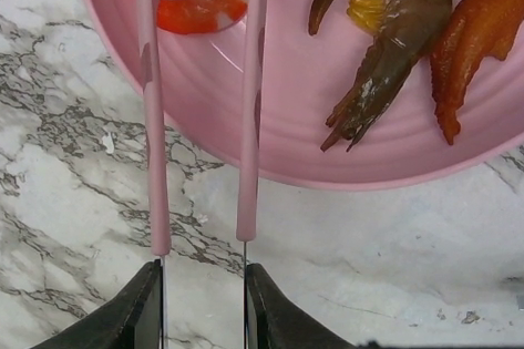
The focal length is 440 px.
With respect to the gripper tips, the lateral displacement of the food at (486, 20) is 9.2 cm to the right.
The horizontal offset in the image from the tool tip to the pink plate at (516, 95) is 11.0 cm to the right.
The food at (486, 20) lies ahead of the gripper tips, along the gripper axis, by 5.8 cm.
